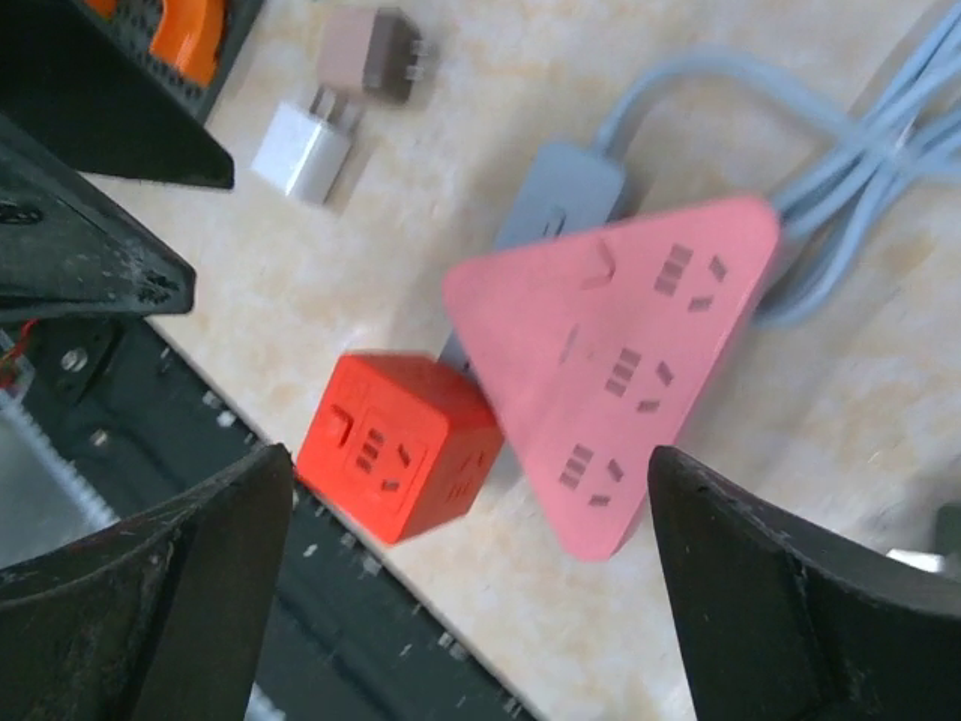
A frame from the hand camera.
If a hand at the photo's centre reaches for the white charger, does it go left or right?
left
Which side edge of the image is the white charger not close to, left or right?
right
